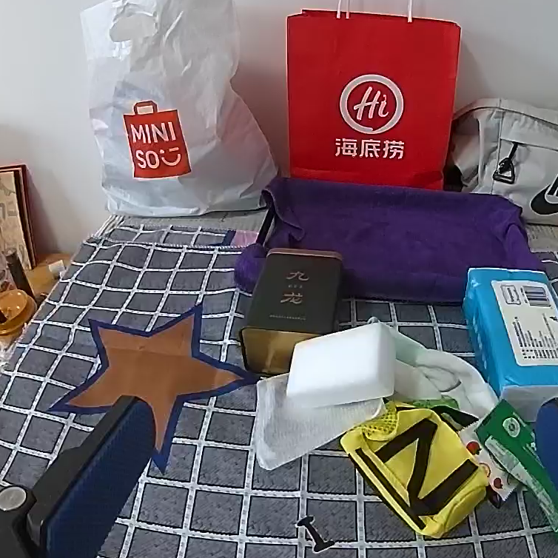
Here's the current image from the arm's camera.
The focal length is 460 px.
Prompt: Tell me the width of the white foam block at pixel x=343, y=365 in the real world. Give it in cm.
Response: 5cm

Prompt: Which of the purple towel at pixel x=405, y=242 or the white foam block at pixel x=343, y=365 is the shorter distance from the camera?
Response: The white foam block is closest.

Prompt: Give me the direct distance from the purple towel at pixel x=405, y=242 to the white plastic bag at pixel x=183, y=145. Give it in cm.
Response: Around 31cm.

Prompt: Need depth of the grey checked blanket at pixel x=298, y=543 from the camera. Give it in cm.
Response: About 28cm from the camera.

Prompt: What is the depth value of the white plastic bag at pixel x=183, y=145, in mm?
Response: Approximately 529mm.

